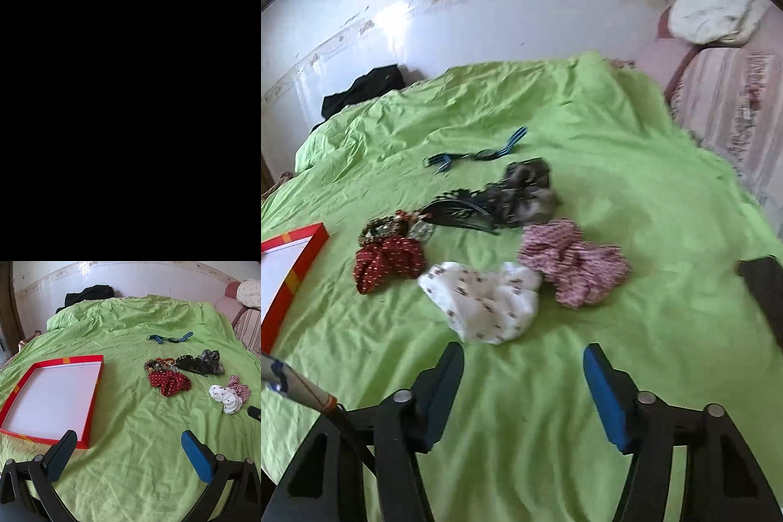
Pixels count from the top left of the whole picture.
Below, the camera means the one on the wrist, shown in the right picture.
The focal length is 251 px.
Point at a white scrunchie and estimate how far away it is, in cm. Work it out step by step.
Location: (486, 303)
Opposite edges: (478, 343), (479, 270)
Span in the image = √((479 - 478)² + (343 - 270)²) = 73 px
True span ≈ 5.7 cm
Depth = focal length × true span / span in the image = 251 × 5.7 / 73 = 19.6 cm
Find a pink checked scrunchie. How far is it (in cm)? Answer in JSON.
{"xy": [572, 262], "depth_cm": 20.5}
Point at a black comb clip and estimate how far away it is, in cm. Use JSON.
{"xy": [462, 212], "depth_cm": 29.7}
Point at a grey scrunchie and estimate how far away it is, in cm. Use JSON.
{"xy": [528, 192], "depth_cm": 26.8}
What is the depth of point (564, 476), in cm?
12.1
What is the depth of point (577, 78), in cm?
41.2
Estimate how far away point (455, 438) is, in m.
0.141
